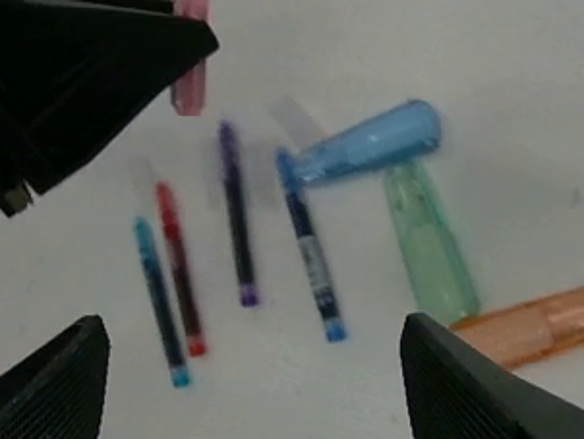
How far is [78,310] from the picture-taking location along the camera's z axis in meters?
0.52

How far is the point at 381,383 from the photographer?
1.248ft

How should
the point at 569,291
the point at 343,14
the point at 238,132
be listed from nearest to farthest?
the point at 569,291 → the point at 343,14 → the point at 238,132

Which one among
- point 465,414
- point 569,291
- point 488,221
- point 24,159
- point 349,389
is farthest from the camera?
point 349,389

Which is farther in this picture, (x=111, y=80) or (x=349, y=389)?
(x=349, y=389)

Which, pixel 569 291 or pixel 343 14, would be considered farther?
pixel 343 14

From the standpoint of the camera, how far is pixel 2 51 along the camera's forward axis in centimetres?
23.8

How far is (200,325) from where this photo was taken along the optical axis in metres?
0.46

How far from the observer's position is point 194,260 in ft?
1.53

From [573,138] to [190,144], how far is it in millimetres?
236

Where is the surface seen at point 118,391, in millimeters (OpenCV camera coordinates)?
(-112, 111, 486)

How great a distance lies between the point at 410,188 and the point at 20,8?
210 millimetres

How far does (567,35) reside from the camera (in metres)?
0.35

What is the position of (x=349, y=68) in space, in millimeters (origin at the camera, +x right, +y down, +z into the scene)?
(31, -83, 422)

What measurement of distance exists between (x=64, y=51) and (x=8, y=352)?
1.236 ft

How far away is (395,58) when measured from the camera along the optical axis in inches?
15.97

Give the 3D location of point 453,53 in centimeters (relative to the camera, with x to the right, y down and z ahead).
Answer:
(8.1, -8.4, 38.6)

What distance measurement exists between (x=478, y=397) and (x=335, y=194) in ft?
1.03

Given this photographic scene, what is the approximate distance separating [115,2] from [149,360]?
260mm

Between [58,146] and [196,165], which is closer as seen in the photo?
[58,146]

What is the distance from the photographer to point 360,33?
1.381ft

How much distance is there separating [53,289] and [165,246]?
0.378 ft

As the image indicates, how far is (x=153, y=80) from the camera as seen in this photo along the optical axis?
26.8cm
